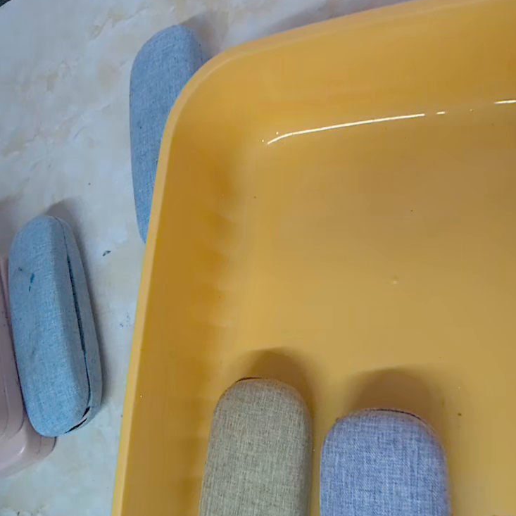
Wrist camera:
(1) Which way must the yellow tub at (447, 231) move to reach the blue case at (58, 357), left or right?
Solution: Left
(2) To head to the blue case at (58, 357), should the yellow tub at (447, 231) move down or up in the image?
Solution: Down
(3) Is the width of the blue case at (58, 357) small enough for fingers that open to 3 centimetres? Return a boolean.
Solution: False
